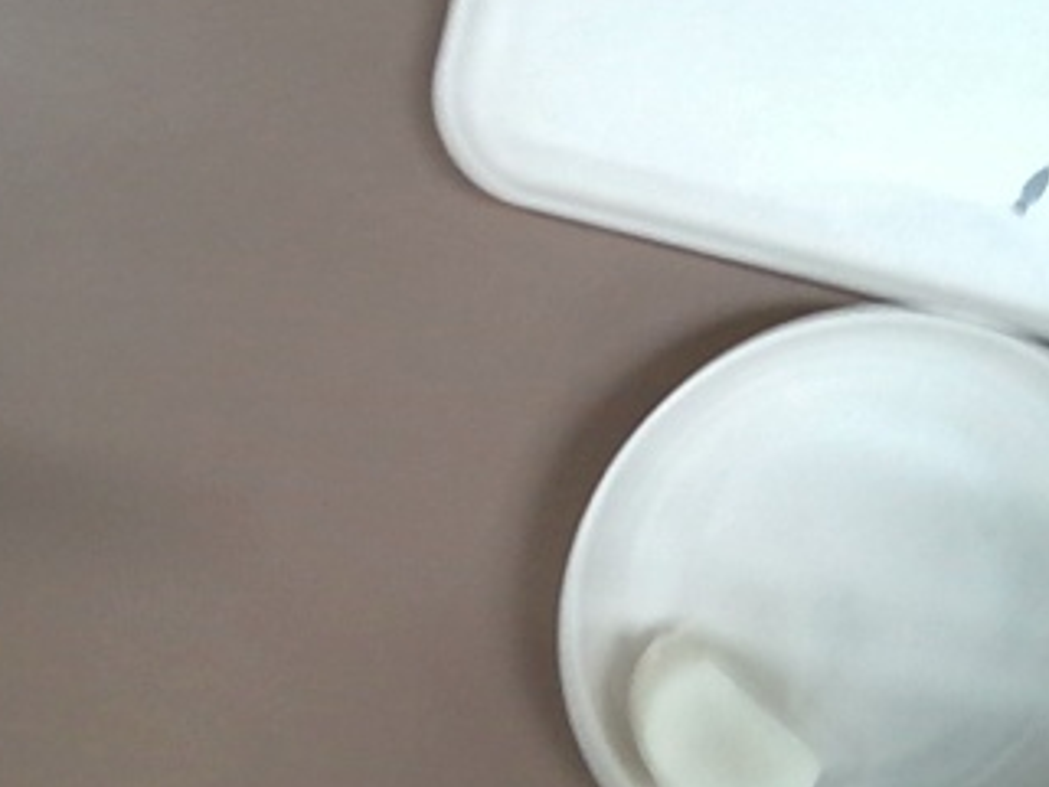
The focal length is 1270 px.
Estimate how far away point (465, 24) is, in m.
0.39
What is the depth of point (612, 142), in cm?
39.5
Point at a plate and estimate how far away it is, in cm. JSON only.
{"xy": [897, 524], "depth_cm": 42.3}
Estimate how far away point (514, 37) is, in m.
0.39
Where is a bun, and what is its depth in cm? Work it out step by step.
Position in the image: (727, 739)
Edge pixels: (658, 786), (756, 696)
Size in pixels = sqrt((756 - 658)**2 + (786 - 696)**2) = 133 px
Actual size ~ 4.5 cm
Distance from the camera = focal length * actual size / size in pixels = 1270 * 4.5 / 133 = 43.0 cm
